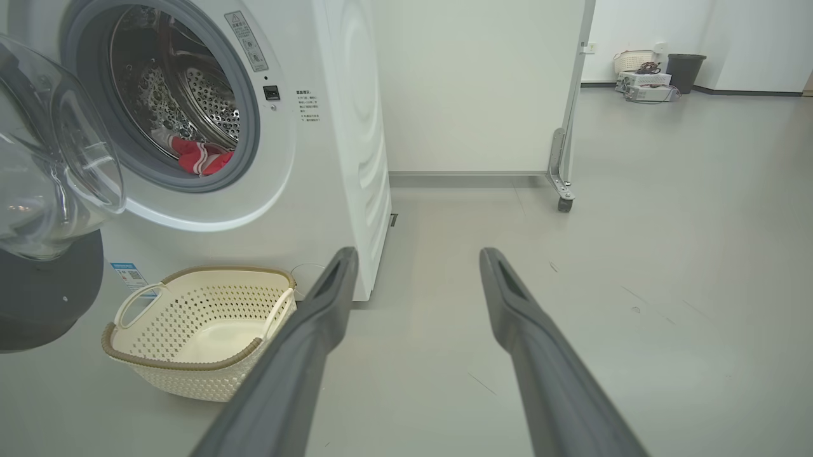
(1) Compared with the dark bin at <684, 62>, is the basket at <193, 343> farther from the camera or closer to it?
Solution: closer
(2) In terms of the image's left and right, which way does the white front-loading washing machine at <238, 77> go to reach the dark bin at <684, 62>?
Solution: right
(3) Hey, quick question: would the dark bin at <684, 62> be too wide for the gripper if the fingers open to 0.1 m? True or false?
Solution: true
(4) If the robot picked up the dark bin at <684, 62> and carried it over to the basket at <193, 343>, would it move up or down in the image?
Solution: down
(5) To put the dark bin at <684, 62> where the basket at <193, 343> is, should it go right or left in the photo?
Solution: left
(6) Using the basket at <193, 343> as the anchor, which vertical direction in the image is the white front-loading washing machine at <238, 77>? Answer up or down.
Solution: up
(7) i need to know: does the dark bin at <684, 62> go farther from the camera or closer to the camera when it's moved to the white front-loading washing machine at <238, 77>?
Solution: closer
